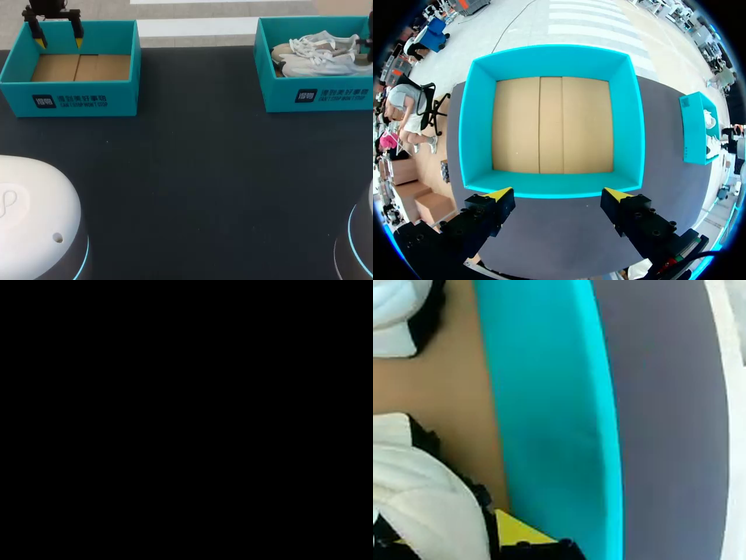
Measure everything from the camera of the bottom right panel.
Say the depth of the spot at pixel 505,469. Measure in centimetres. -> 23.3 centimetres
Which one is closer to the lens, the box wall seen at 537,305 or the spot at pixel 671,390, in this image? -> The box wall seen at 537,305
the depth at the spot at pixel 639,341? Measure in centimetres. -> 30.1 centimetres
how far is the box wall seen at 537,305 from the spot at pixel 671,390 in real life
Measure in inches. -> 9.1 inches
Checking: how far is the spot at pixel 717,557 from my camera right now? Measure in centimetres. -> 39.9 centimetres
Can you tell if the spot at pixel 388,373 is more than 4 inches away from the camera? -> Yes
